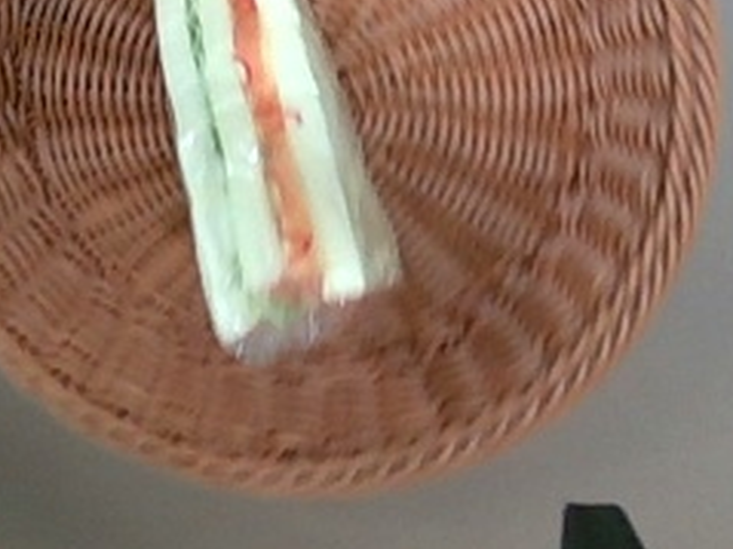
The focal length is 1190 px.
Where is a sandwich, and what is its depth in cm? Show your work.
Pixel: (274, 139)
Edges: (179, 163), (343, 103)
Apparent size = √((343 - 179)² + (163 - 103)²) = 175 px
True size ≈ 5.7 cm
Depth = focal length × true size / apparent size = 1190 × 5.7 / 175 = 38.8 cm
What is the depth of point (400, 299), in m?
0.47
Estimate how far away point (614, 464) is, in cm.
49.6
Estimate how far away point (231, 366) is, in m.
0.48
